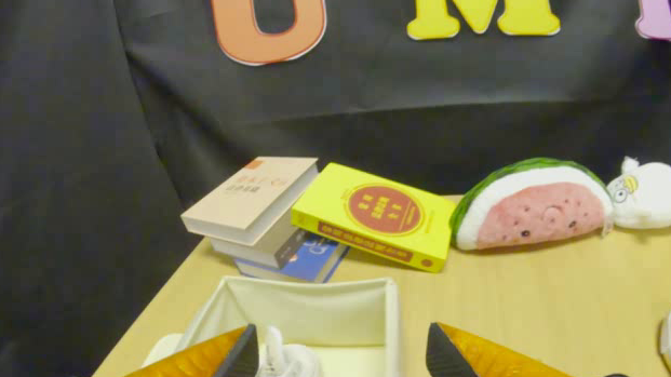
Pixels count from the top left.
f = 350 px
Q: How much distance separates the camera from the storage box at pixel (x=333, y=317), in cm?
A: 36 centimeters
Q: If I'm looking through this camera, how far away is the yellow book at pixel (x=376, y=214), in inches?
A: 23 inches
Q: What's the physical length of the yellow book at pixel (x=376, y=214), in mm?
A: 264 millimeters
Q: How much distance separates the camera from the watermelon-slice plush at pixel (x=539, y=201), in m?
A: 0.50 meters
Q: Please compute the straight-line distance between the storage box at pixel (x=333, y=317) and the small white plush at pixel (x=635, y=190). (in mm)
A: 580 millimeters
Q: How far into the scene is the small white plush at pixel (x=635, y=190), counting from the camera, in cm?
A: 48 centimeters
